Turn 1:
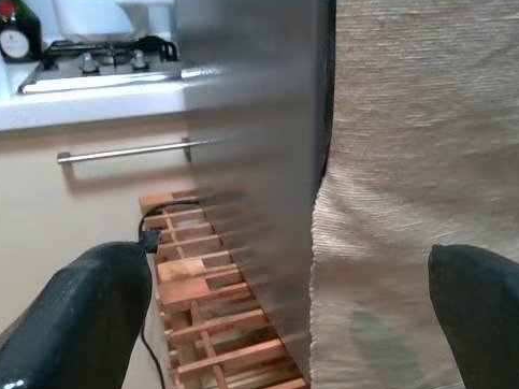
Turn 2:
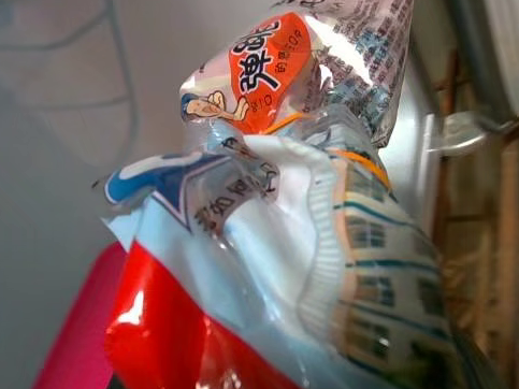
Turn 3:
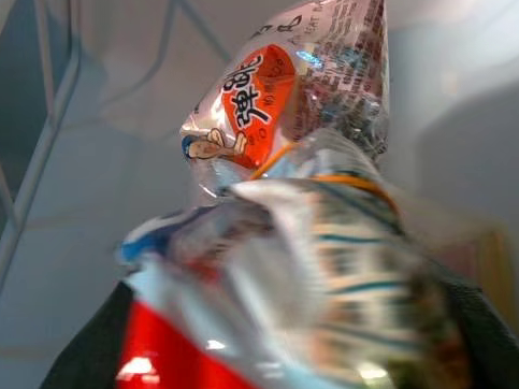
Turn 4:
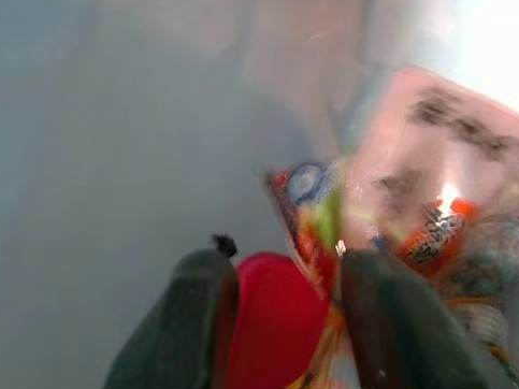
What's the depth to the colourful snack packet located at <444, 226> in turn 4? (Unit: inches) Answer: 4.1
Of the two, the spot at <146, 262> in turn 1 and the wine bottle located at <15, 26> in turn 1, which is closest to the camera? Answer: spot at <146, 262> in turn 1
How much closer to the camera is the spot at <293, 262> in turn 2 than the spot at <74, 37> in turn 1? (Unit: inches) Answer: 32.8
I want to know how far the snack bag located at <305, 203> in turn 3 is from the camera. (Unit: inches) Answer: 2.6
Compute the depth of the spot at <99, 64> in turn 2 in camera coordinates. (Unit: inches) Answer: 11.1
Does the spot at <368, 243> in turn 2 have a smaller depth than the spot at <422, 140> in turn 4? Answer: yep
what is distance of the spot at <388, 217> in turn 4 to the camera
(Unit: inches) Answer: 4.2
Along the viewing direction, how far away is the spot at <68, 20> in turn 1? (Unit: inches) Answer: 34.6
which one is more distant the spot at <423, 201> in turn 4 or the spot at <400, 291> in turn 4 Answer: spot at <423, 201> in turn 4
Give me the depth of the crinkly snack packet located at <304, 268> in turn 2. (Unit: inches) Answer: 2.3
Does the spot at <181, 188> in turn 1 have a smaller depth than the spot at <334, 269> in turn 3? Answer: nope
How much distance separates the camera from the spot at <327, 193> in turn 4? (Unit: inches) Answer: 4.2
